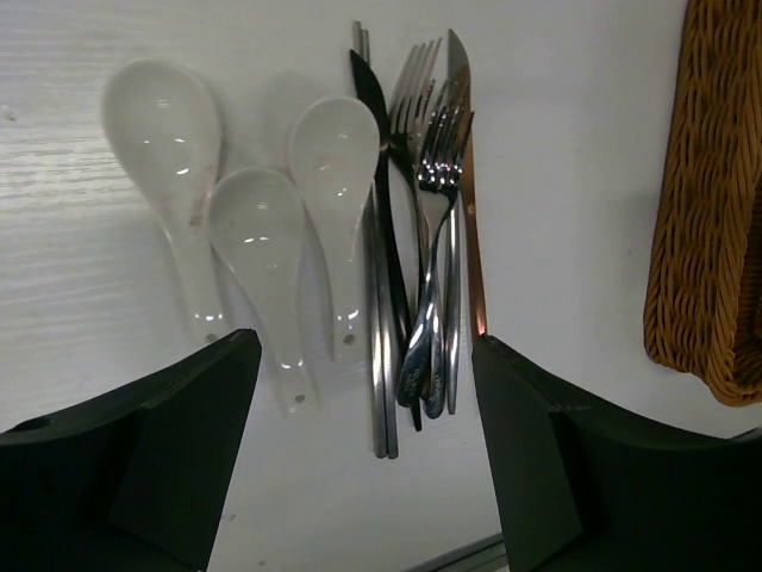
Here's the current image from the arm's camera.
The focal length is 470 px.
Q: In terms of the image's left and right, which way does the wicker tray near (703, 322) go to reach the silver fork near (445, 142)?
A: left
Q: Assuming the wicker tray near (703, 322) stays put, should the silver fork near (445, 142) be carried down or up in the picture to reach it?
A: down
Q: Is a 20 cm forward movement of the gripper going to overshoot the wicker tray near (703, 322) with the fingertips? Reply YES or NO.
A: YES
